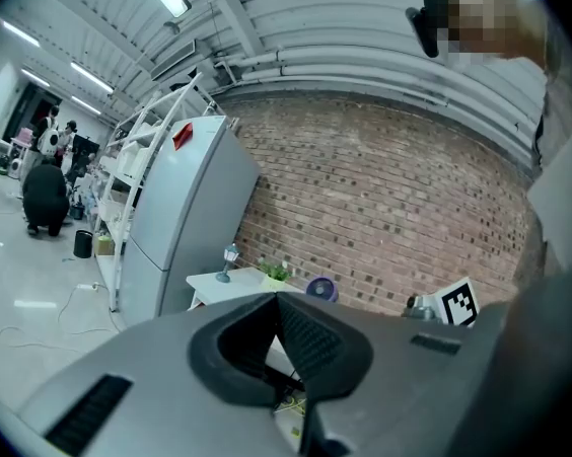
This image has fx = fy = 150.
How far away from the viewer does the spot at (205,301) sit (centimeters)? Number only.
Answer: 56.7
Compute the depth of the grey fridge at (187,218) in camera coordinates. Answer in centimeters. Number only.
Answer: 66.1
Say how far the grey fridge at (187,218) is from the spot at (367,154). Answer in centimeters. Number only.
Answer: 124.1
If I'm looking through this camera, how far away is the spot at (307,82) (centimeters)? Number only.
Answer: 121.6
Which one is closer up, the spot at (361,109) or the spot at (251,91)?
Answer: spot at (361,109)
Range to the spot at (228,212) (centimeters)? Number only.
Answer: 95.1
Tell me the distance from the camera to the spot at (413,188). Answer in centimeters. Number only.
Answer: 88.7
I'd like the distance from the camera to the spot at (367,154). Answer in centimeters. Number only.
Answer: 99.7
